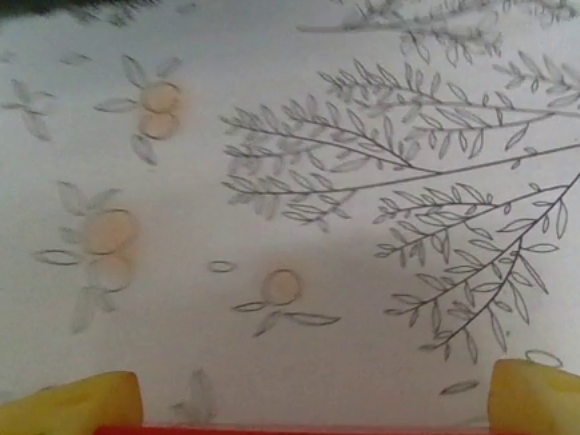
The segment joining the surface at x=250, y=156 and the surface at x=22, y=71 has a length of 6.8 centimetres.
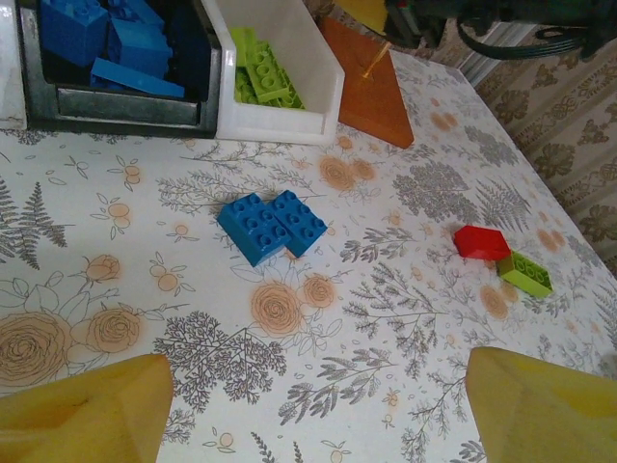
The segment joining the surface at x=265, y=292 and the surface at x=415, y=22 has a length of 22.0 centimetres.
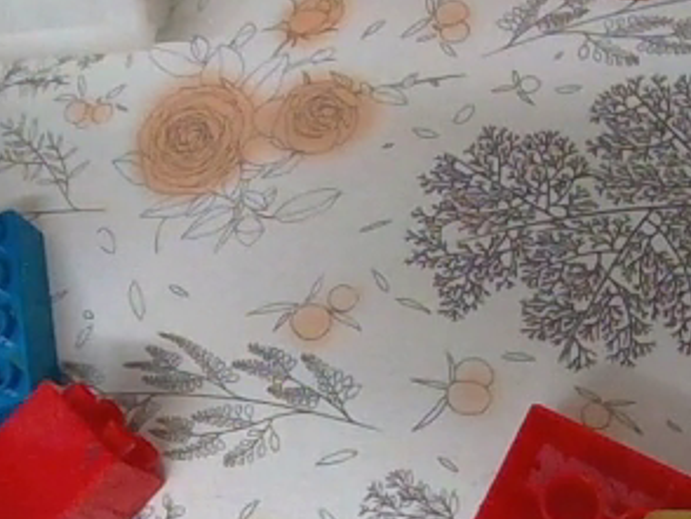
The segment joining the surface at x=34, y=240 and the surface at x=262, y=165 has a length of 7.7 centimetres.
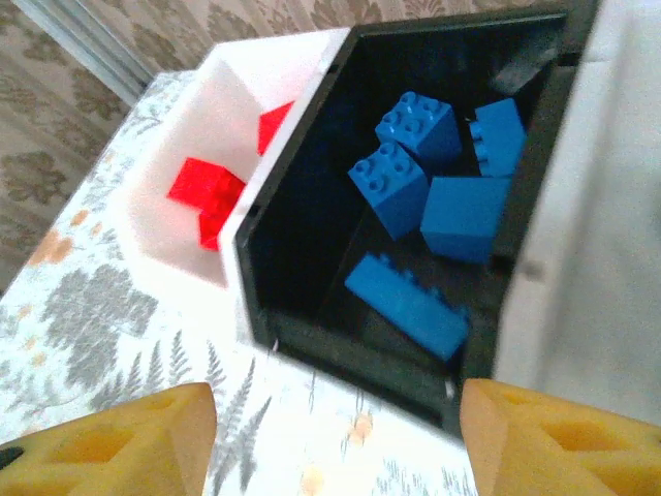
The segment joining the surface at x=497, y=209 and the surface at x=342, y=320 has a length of 10.2 centimetres.
